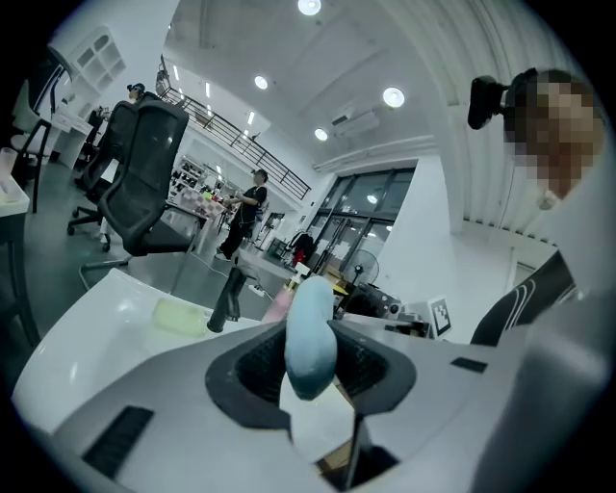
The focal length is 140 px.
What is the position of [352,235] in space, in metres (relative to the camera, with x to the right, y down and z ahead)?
(1.352, -0.362, 4.199)

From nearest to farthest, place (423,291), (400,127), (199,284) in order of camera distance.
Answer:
(199,284)
(423,291)
(400,127)

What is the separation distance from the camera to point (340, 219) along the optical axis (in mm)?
4912

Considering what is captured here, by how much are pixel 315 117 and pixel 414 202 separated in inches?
190.06

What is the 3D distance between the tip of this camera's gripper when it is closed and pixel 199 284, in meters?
1.672

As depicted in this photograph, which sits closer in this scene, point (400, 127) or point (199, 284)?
point (199, 284)

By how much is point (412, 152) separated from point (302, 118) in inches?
169.84

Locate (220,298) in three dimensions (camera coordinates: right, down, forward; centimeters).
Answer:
(-20.8, 12.4, 30.9)

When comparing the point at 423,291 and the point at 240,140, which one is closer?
the point at 423,291

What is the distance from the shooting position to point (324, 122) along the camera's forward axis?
4529 millimetres

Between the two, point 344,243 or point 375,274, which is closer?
point 375,274

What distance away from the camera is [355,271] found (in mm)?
2847

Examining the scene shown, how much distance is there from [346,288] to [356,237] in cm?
156.7

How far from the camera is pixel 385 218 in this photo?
354.0cm

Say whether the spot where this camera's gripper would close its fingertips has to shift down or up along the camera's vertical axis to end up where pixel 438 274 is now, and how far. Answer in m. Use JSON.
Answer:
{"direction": "down", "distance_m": 0.406}

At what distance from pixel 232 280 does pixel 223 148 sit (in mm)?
6506

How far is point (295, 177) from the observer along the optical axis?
624.6cm

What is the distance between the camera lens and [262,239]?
243.81 inches

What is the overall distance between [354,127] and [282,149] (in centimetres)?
324.1

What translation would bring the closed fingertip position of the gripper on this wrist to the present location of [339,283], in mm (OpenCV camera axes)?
(726, 776, 3128)

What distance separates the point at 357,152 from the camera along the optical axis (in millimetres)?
4665

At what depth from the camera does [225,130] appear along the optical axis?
15.226ft

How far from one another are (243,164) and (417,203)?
604.3 centimetres

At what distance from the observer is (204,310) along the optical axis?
1.099 feet

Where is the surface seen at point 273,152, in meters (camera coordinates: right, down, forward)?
(-1.467, -4.173, 5.623)

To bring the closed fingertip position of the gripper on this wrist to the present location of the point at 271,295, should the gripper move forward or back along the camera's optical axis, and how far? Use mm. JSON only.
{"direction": "forward", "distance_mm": 2034}

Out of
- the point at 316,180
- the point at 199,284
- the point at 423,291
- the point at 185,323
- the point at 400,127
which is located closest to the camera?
the point at 185,323
